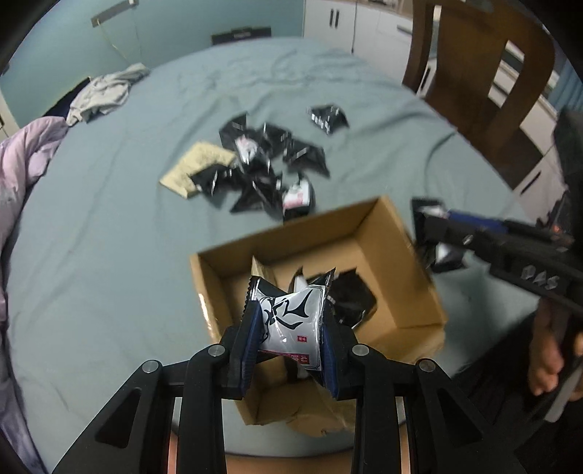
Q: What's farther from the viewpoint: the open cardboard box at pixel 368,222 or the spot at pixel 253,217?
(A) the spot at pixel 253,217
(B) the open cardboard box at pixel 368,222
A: A
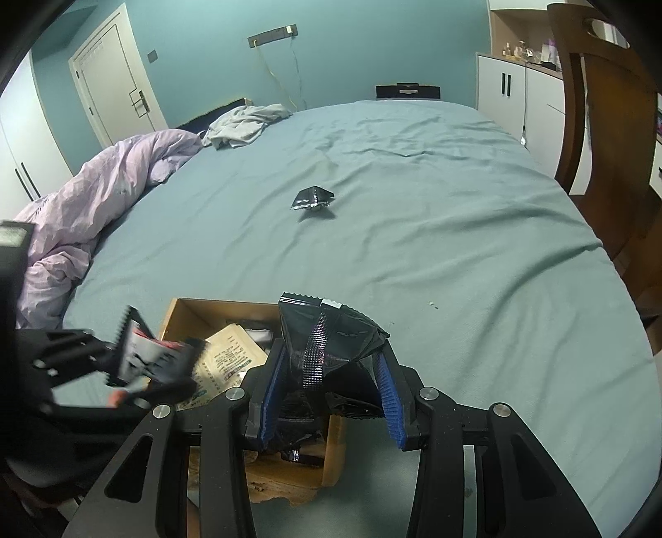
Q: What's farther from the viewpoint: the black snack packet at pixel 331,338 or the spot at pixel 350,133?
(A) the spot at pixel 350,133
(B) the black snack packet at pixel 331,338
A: A
